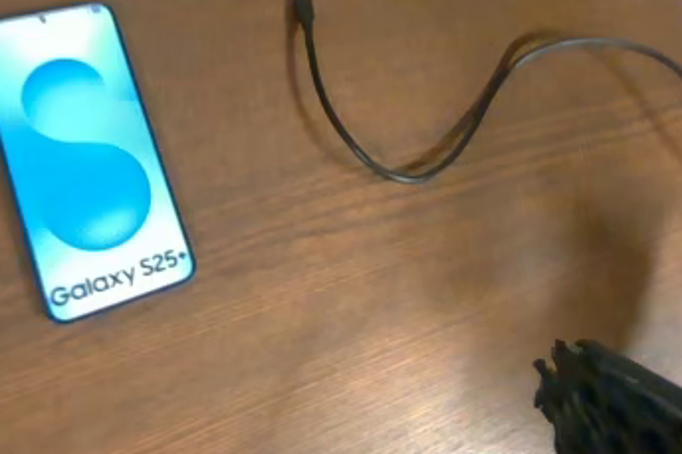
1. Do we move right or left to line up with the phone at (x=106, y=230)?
Left.
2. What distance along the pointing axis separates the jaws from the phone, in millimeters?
200 mm.
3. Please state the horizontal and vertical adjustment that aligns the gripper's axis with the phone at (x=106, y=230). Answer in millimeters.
Left: 78 mm / down: 110 mm.
